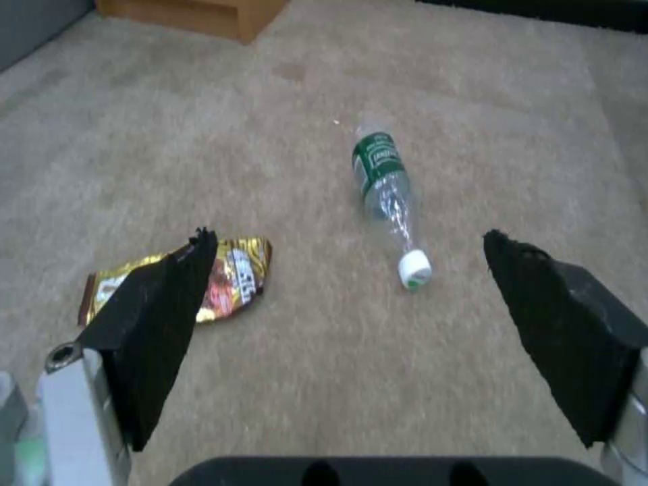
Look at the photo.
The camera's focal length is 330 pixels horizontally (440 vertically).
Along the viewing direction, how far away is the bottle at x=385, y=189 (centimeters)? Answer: 36.8
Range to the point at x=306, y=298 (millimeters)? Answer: 351
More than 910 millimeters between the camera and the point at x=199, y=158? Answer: no
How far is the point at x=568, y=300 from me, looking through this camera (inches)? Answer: 3.3
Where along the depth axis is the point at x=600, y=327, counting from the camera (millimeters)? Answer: 76
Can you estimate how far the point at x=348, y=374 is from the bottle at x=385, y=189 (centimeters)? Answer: 15.7
